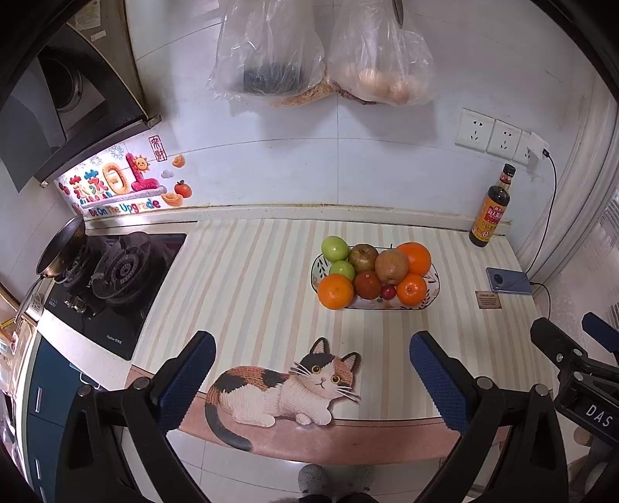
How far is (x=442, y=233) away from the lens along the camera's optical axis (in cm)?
57.1

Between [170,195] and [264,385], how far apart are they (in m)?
0.595

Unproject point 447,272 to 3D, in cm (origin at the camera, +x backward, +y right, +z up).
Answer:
(-49.3, 32.1, -2.3)

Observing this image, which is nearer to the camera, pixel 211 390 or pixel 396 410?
pixel 396 410

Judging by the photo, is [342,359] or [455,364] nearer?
[455,364]

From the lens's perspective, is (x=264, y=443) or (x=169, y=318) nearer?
(x=264, y=443)

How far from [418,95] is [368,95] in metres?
0.081

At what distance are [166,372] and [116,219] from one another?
96.5cm

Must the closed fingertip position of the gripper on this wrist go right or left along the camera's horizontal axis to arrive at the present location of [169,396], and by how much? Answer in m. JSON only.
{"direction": "left", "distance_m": 0.051}

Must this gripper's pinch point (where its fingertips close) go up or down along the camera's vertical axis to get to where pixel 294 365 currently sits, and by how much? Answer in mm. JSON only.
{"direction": "down", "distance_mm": 147}

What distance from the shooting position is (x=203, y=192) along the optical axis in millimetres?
599

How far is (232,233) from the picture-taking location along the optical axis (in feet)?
2.017

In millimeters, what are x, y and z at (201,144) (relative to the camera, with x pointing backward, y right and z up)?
(-476, -264, 285)

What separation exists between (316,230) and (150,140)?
517mm

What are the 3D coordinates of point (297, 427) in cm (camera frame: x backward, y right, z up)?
(-32.2, -2.3, -27.0)

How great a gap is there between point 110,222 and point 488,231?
4.260 feet

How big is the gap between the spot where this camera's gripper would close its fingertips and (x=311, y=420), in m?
0.299

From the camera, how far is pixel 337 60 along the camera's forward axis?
27.1 cm

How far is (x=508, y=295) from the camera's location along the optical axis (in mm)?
434

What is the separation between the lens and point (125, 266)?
0.544 m

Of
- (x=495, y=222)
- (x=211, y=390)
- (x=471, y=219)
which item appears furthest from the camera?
(x=471, y=219)

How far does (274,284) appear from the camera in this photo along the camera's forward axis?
1.658 ft

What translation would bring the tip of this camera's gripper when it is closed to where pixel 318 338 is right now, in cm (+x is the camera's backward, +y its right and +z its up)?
(-29.3, 1.5, -10.5)

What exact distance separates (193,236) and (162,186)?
19.2 centimetres

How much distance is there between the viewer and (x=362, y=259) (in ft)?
1.500

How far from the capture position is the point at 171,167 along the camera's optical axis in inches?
20.85

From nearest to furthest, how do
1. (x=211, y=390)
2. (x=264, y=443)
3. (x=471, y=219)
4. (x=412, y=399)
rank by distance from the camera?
(x=264, y=443) < (x=412, y=399) < (x=211, y=390) < (x=471, y=219)
